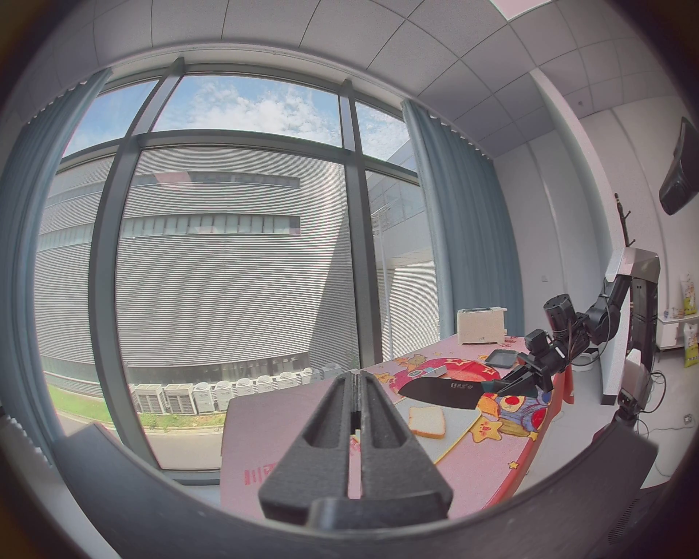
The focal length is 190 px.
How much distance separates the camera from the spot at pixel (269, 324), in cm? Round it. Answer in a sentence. Seen from the camera, the spot at pixel (269, 324) lies at a depth of 93 centimetres.
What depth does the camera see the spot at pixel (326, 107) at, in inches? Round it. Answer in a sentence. The distance between the lens and the spot at pixel (326, 107) is 47 inches.
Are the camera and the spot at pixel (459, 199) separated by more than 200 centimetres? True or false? False.
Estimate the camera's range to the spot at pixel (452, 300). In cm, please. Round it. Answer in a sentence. In this image, the depth of the spot at pixel (452, 300) is roughly 121 centimetres.
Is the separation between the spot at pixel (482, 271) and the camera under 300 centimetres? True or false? True.
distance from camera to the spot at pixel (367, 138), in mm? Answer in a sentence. From the lens, the spot at pixel (367, 138) is about 1339 millimetres away.
